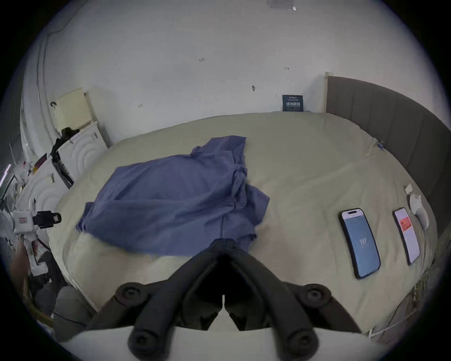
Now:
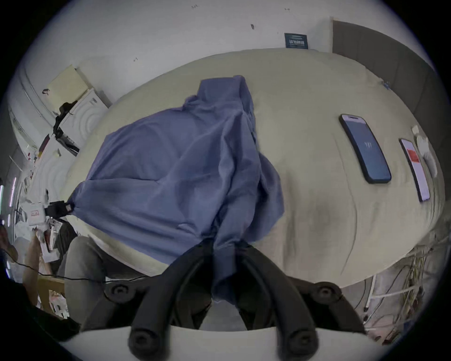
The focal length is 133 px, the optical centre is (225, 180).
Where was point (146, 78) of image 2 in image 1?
[148, 128]
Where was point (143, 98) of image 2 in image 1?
[142, 157]
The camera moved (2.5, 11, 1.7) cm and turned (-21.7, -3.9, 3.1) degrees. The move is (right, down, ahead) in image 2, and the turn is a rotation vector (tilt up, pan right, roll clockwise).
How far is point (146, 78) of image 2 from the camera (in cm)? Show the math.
Same point in image 1: (148, 128)
Lens distortion: too large to triangulate
Depth ~ 84.8 cm
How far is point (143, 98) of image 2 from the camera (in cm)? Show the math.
Same point in image 1: (142, 157)
Lens distortion: too large to triangulate
Depth ~ 49.5 cm
